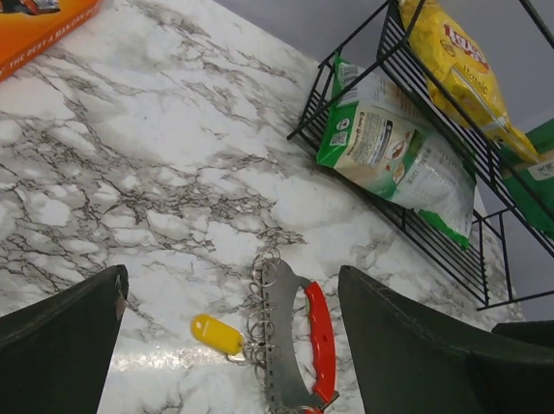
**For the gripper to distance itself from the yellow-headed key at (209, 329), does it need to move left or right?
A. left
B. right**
B.

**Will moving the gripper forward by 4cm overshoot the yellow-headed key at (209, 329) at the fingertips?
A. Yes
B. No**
B.

